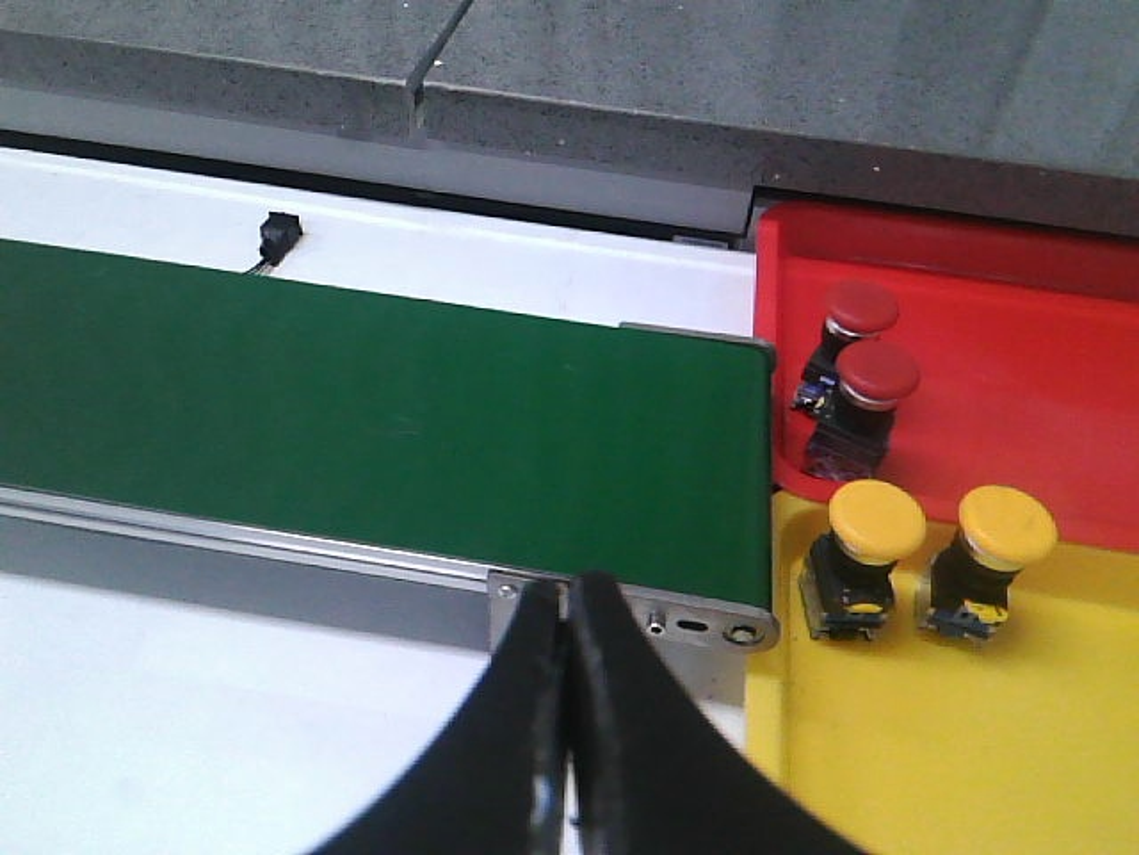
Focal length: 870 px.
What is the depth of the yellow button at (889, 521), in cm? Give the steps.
Physical span: about 3.7 cm
Endpoints: (830, 521), (924, 521)
Span in pixels = 924 - 830 = 94 px
Distance = focal length * physical span / span in pixels = 870 * 3.7 / 94 = 34.2 cm
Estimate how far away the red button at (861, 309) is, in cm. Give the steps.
Physical span: about 3.4 cm
Endpoints: (828, 309), (897, 309)
Span in pixels = 897 - 828 = 69 px
Distance = focal length * physical span / span in pixels = 870 * 3.4 / 69 = 42.9 cm
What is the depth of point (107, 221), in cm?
59.9
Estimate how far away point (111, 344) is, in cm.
41.7
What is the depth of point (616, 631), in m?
0.095
